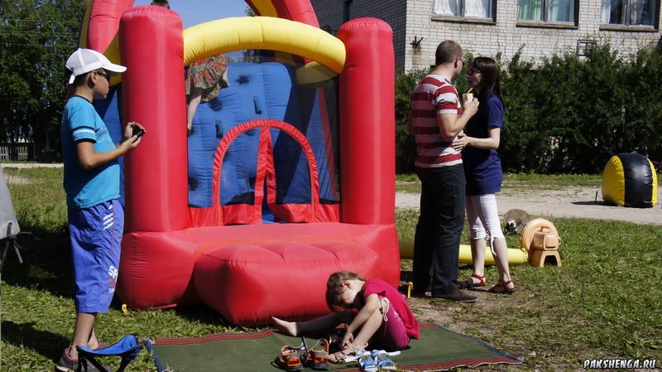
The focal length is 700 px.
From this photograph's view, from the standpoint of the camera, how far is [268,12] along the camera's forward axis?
754cm

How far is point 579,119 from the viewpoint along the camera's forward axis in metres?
19.1

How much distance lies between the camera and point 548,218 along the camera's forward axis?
33.4ft

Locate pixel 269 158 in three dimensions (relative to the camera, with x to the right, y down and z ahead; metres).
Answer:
(-0.52, -0.23, 5.84)

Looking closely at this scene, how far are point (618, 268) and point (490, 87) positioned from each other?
7.53ft

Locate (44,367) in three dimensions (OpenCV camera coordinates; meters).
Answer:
(-1.56, 0.98, 3.79)

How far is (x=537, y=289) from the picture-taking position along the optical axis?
18.9ft

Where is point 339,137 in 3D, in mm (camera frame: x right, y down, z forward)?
(70, -395, 5641)

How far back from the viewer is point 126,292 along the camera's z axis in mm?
4891

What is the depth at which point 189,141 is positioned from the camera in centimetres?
549

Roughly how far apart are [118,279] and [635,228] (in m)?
6.91

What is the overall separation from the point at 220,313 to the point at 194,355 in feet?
2.31

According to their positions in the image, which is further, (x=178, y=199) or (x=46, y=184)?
(x=46, y=184)

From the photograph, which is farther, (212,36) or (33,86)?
(33,86)

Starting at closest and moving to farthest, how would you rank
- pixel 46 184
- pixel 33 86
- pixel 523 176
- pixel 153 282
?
pixel 153 282, pixel 46 184, pixel 523 176, pixel 33 86

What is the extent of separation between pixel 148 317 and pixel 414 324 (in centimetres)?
183

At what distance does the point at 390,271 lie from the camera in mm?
5449

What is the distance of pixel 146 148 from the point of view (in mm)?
4867

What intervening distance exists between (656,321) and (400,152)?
579 inches

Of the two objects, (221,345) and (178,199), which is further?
(178,199)

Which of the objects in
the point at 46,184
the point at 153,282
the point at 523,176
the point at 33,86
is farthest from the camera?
the point at 33,86

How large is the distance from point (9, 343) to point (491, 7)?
59.7 ft

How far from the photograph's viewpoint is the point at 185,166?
16.8 ft
